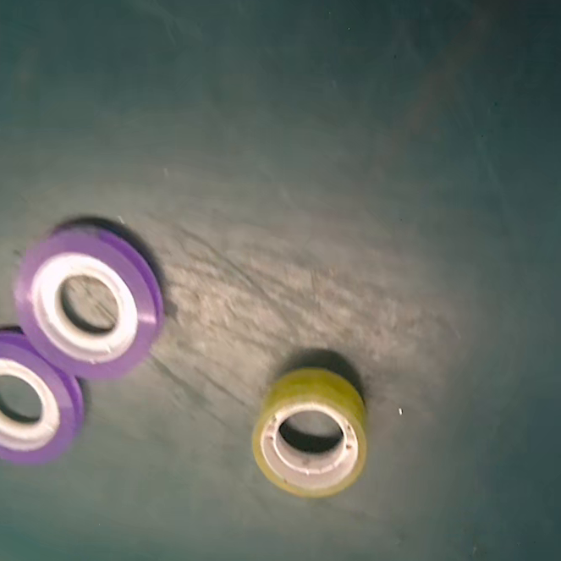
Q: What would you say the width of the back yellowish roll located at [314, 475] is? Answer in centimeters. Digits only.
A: 4.1
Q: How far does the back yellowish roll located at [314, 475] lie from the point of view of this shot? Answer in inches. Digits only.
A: 8.8
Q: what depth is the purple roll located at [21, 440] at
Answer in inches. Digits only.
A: 9.4
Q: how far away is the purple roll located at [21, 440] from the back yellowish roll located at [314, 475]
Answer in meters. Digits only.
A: 0.123
